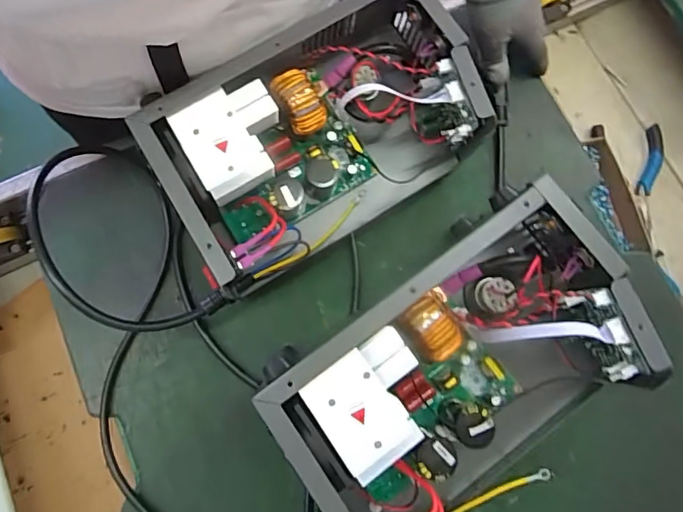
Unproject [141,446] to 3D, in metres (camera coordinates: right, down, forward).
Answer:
(-0.200, 0.185, 0.518)

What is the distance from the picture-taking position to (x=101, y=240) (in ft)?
1.762

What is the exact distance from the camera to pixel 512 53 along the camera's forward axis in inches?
20.43

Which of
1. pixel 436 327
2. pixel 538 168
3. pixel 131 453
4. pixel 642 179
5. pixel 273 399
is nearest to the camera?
pixel 273 399

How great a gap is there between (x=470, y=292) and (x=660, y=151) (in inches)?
14.87

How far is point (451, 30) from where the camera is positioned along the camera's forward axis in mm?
420

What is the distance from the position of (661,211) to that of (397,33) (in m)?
0.407

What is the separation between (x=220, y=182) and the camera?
1.318 ft

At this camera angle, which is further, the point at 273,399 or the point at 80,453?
the point at 80,453

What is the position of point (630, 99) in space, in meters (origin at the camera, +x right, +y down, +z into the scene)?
(0.372, -0.208, 0.674)

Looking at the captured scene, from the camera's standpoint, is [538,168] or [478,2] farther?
[538,168]

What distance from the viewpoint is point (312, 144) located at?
47.4 centimetres

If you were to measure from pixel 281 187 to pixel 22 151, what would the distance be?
4.174 feet

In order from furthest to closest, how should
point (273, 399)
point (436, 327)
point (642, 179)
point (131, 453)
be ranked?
point (642, 179)
point (131, 453)
point (436, 327)
point (273, 399)

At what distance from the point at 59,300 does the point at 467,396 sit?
1.326 ft

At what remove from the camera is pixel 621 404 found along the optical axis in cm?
55.8

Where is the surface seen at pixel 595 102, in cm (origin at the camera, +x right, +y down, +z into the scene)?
(32.7, -20.4, 67.0)

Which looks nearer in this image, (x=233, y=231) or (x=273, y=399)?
(x=273, y=399)

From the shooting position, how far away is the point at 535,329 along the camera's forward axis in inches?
16.46

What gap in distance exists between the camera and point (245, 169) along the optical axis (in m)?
0.404

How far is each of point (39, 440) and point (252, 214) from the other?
379 mm

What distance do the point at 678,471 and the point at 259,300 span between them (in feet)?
1.440

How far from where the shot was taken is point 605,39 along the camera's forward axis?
68.2 centimetres
